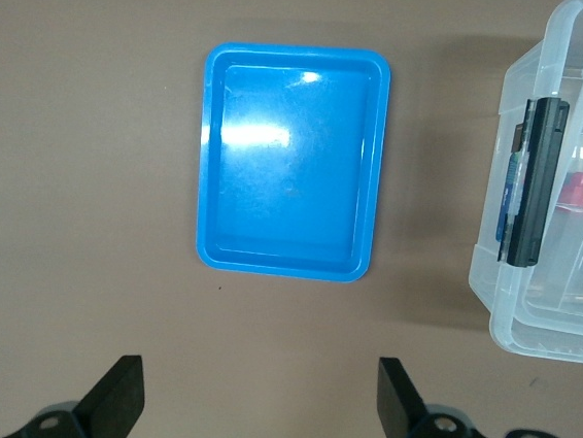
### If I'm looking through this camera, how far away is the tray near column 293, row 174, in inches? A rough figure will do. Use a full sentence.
Relative to the camera, the tray near column 293, row 174 sits at a depth of 24 in.

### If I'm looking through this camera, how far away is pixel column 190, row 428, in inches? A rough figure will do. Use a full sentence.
Relative to the camera, pixel column 190, row 428 sits at a depth of 27 in.

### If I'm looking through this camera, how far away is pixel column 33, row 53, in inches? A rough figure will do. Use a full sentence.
Relative to the camera, pixel column 33, row 53 sits at a depth of 25 in.

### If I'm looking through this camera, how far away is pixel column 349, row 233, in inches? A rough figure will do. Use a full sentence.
Relative to the camera, pixel column 349, row 233 sits at a depth of 24 in.

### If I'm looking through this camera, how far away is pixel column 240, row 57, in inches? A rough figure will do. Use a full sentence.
Relative to the camera, pixel column 240, row 57 sits at a depth of 23 in.

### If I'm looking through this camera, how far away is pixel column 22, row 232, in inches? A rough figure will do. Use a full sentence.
Relative to the camera, pixel column 22, row 232 sits at a depth of 26 in.

